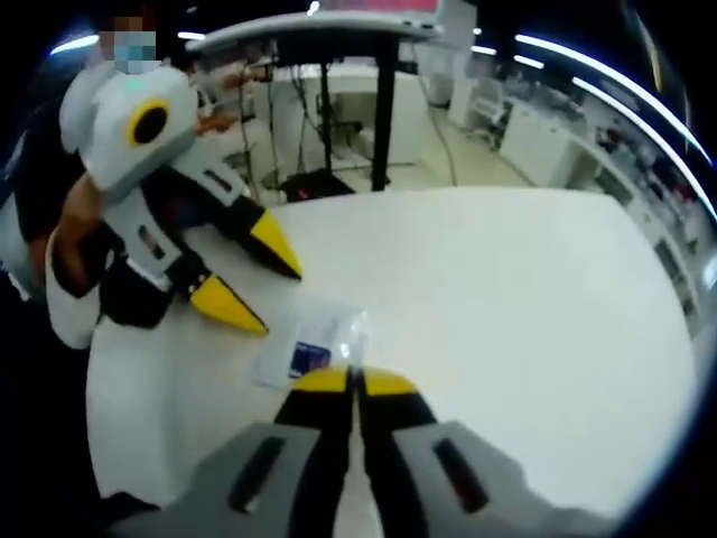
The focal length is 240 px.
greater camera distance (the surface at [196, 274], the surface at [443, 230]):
surface at [443, 230]
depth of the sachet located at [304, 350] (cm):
13.1
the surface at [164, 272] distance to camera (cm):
10.1
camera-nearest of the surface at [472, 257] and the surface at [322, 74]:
surface at [472, 257]
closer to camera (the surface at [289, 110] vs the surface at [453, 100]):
surface at [289, 110]
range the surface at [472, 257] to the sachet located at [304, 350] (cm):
15.0
